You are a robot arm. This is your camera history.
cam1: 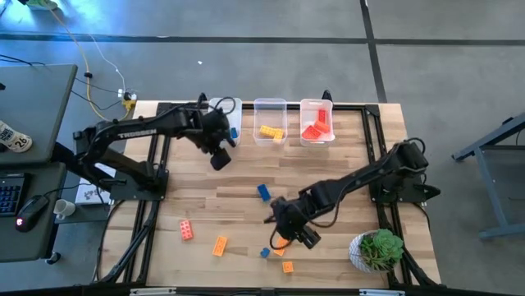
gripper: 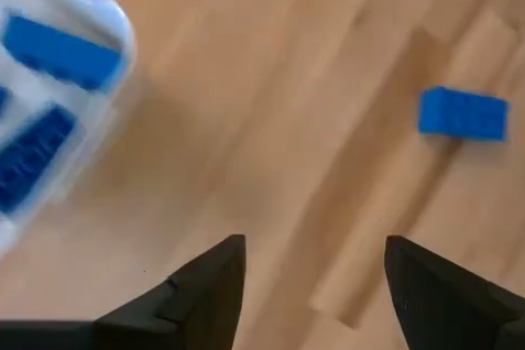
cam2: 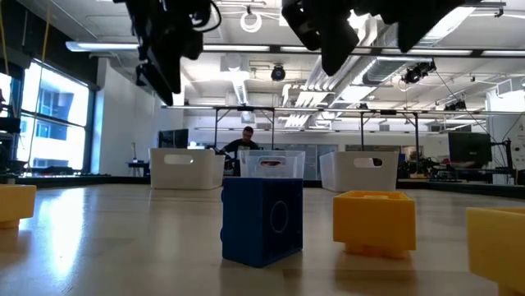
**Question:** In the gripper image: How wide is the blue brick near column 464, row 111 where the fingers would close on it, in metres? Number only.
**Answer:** 0.03

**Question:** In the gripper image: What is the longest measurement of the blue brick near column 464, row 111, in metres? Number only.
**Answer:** 0.07

